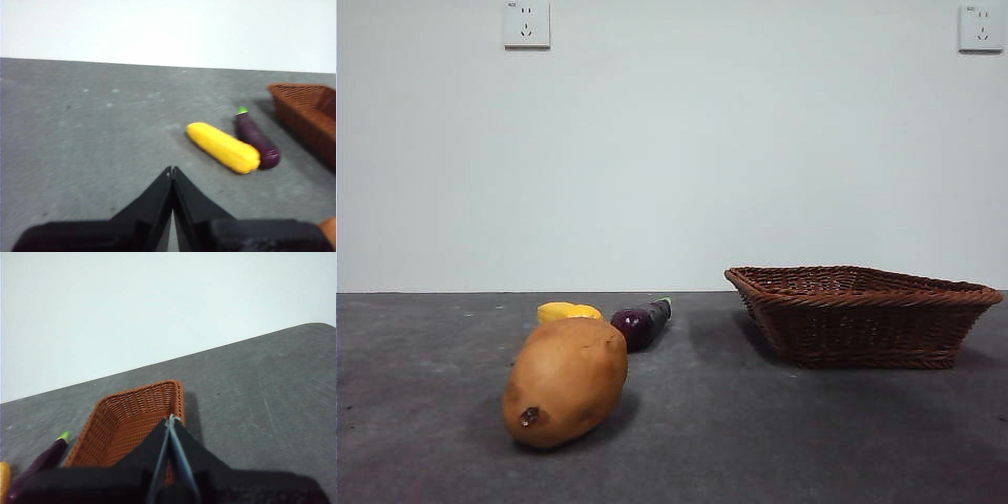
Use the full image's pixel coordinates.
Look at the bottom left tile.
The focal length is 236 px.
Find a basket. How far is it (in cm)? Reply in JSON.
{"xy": [131, 422], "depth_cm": 50.8}
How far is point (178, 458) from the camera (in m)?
0.097
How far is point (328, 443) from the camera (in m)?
0.346
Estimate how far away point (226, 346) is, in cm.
75.9
